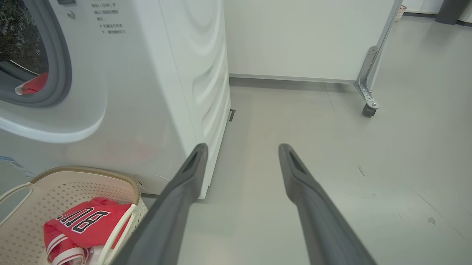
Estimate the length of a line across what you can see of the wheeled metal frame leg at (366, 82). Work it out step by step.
Physical span ≈ 24.9 cm
Edge pixels: (366, 55), (366, 116)
Span in the image = 116 - 55 = 61 px
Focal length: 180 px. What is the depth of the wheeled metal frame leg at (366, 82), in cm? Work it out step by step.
Distance = focal length * physical span / span in the image = 180 * 24.9 / 61 = 73.5 cm
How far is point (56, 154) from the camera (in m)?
0.392
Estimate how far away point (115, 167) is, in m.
0.395
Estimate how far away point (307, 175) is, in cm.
8.8
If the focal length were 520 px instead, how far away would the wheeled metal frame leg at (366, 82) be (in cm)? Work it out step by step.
Distance = focal length * physical span / span in the image = 520 * 24.9 / 61 = 212.3 cm
